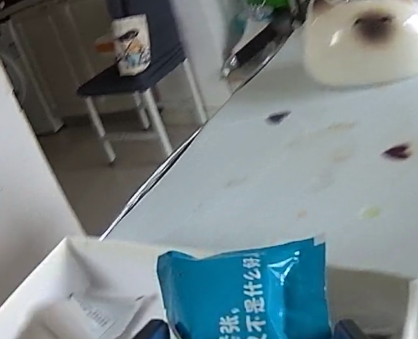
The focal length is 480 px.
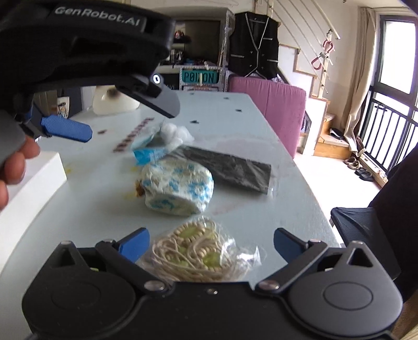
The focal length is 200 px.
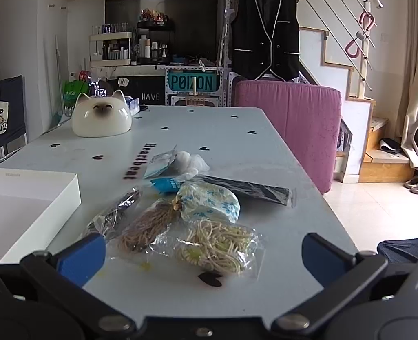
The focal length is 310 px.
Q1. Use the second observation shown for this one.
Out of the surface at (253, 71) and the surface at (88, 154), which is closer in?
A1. The surface at (88, 154).

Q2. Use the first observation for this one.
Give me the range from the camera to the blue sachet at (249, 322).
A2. 5.5 inches.

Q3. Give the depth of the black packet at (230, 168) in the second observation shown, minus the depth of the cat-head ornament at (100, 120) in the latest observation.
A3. -18.3 inches.

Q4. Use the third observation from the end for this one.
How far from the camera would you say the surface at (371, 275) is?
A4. 9.7 inches.

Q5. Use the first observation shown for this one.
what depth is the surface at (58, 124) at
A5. 116.4 inches.

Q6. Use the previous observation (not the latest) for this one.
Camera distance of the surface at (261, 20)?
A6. 49.6 inches.

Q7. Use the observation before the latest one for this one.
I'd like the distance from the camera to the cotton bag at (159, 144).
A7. 13.7 inches.

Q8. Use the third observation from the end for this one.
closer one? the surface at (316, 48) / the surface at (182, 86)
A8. The surface at (316, 48).

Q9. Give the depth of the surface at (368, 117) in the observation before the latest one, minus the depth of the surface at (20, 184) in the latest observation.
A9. 54.9 inches.

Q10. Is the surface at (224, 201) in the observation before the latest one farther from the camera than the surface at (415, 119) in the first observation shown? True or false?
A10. False.

